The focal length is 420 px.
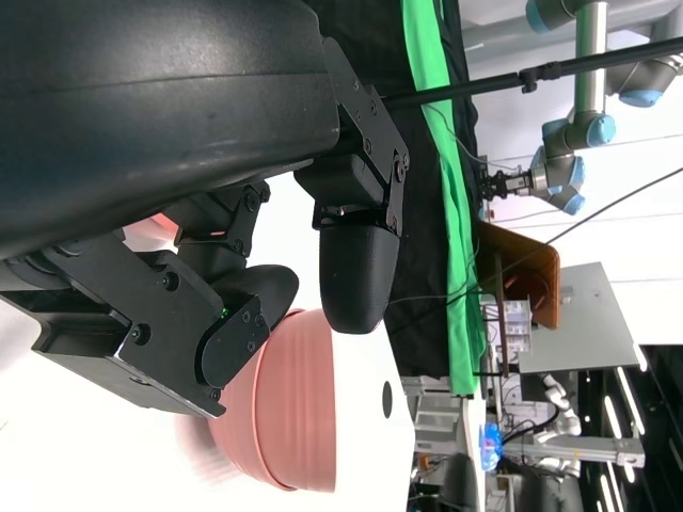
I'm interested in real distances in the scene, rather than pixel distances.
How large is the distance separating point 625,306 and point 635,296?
76 mm

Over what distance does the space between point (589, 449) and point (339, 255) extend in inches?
113.11

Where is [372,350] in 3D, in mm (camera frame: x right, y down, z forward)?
(38, 142, 639)

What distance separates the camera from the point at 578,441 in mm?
2442

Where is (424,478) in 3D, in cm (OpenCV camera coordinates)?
(50.5, 146.6, 277.0)

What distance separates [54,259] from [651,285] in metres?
2.724

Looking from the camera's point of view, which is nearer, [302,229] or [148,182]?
[148,182]

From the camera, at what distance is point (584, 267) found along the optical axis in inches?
66.65

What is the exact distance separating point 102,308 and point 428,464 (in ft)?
9.914

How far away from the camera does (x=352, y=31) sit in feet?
2.499

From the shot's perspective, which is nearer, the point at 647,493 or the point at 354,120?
the point at 354,120

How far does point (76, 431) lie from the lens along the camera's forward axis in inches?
7.71

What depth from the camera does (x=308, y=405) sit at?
230 mm

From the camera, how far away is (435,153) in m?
0.871

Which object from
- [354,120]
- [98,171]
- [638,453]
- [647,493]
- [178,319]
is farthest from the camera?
[647,493]

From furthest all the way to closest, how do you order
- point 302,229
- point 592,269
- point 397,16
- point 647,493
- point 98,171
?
1. point 647,493
2. point 592,269
3. point 397,16
4. point 302,229
5. point 98,171

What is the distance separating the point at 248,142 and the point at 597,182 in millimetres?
2837

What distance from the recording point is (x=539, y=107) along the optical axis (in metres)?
1.881

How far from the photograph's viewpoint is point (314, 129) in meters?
0.090

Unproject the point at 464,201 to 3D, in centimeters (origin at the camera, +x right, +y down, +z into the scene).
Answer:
(27.8, -13.1, 100.3)

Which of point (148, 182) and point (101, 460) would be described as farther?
point (101, 460)

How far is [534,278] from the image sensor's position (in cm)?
116.7

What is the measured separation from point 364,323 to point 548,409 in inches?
120.58
